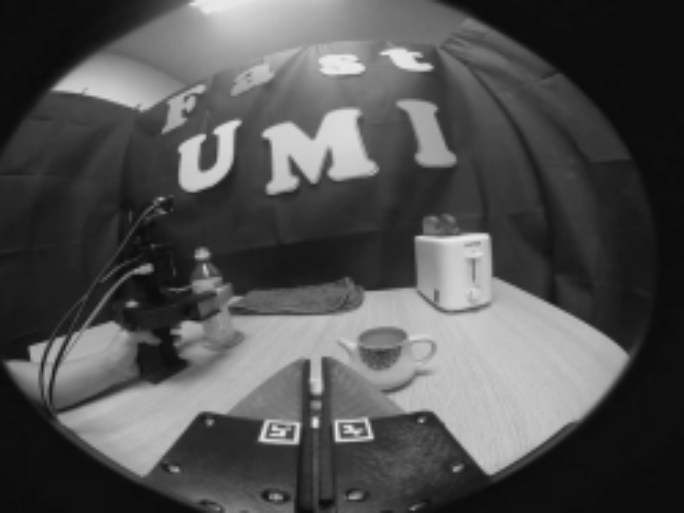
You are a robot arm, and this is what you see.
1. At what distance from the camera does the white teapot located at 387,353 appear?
204 millimetres
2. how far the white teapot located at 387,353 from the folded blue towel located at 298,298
403 millimetres
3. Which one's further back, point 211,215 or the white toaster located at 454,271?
Point 211,215
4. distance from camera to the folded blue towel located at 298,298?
573 millimetres
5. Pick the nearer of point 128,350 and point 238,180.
Point 128,350
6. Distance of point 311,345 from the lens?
356 millimetres
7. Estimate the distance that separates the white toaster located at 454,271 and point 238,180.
696 millimetres
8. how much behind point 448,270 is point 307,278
283 millimetres
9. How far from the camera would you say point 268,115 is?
653 millimetres
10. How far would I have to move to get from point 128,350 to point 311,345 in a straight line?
295 millimetres
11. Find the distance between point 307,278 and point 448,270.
420 millimetres
